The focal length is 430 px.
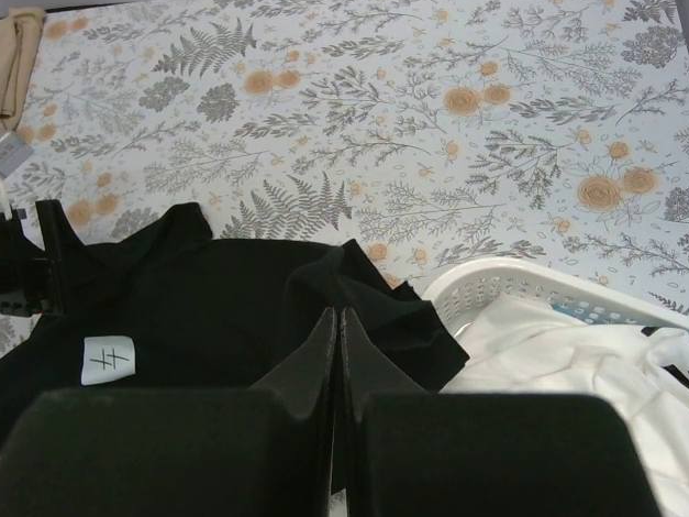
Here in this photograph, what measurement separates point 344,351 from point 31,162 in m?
0.671

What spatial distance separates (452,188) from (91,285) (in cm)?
37.8

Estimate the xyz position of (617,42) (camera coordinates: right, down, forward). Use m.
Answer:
(0.312, -0.248, 0.492)

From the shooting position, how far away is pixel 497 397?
0.111 feet

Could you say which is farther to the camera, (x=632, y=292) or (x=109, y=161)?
(x=109, y=161)

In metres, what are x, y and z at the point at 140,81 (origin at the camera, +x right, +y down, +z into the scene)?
(-0.289, -0.250, 0.607)

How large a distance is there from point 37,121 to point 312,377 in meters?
0.722

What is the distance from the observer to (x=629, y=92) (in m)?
0.468

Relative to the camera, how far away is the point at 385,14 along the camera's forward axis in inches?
22.38

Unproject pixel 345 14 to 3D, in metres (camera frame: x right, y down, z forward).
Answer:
(0.001, -0.329, 0.581)

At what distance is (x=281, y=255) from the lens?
45.3cm

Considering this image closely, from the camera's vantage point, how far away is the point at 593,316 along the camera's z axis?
34.0 centimetres

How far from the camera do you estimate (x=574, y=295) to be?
0.335m

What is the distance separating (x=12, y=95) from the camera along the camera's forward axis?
62.3cm

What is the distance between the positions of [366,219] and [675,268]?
0.299 meters

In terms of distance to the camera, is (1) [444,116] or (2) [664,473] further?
(1) [444,116]

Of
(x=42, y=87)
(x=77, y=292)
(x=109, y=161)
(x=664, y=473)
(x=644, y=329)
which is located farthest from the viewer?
(x=42, y=87)

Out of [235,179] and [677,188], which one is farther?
[235,179]

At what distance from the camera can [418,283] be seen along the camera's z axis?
43.8 centimetres

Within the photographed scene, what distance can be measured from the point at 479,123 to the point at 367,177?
141 mm

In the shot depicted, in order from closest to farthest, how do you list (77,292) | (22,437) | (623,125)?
(22,437)
(77,292)
(623,125)

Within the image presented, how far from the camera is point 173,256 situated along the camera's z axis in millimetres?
465

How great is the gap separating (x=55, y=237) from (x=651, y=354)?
18.73 inches
